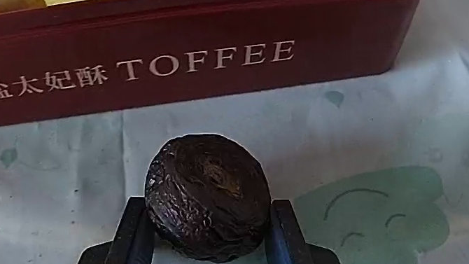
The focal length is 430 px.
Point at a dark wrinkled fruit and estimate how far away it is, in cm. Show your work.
Position in the image: (206, 191)
Opposite edges: (207, 134), (207, 260)
Size in pixels = 260 - 134 = 126 px
Real size ≈ 3.4 cm
Depth = focal length × real size / size in pixels = 430 × 3.4 / 126 = 11.6 cm
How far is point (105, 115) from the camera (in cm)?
15.6
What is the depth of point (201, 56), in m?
0.14
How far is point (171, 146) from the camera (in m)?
0.12
